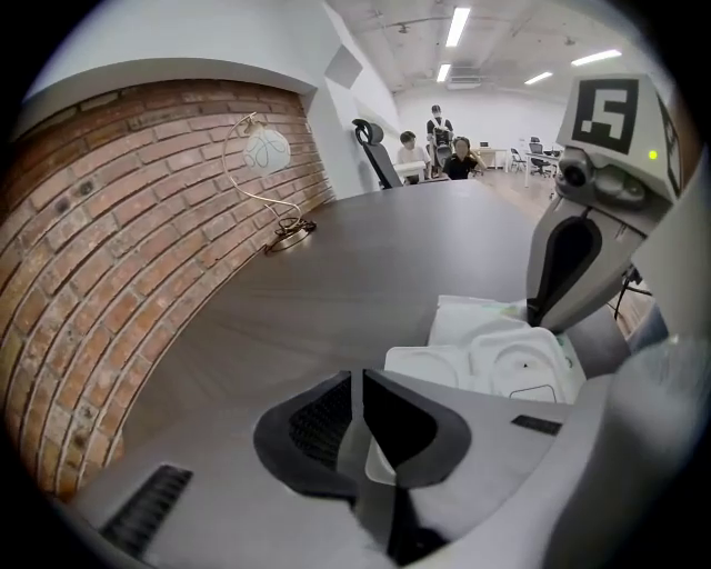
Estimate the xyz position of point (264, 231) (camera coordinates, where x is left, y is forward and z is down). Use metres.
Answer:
(0.371, 0.598, -0.215)

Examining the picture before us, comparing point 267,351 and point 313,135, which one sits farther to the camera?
point 313,135

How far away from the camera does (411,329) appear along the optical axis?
0.17 meters

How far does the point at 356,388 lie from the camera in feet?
0.45

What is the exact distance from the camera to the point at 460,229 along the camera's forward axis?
0.968 feet

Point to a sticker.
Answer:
[524,369]

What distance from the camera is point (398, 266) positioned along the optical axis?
26.1 centimetres

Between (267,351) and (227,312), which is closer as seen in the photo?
(267,351)

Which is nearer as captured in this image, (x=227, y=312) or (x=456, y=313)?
(x=456, y=313)

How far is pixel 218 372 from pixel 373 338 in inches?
9.37

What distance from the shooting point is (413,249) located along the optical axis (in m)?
0.28

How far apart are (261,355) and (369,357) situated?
148mm

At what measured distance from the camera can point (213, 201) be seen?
399mm

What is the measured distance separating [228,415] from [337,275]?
0.26 metres

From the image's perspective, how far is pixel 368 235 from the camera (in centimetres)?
38.9

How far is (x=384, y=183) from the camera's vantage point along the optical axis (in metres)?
0.88

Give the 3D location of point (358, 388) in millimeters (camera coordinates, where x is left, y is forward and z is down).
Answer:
(0, 141, 96)

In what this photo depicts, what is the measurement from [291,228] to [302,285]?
0.31 m
